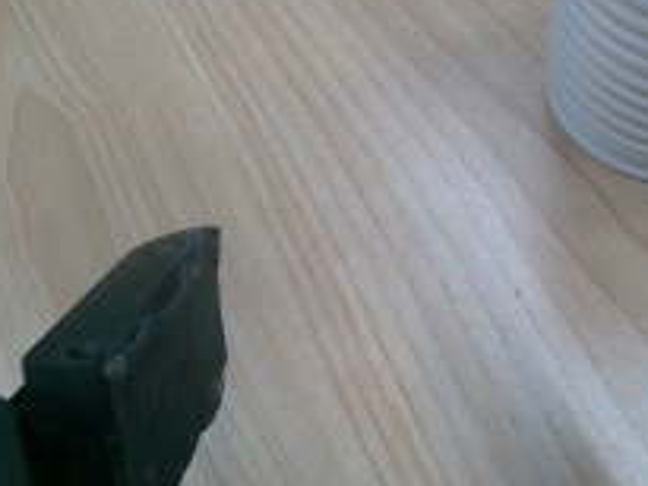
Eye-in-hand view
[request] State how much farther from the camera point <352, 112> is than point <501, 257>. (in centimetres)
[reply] 3
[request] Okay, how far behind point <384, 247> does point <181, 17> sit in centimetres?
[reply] 5
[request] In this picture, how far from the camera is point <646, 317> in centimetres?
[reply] 15
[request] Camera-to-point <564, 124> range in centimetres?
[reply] 18
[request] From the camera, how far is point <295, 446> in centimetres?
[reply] 16
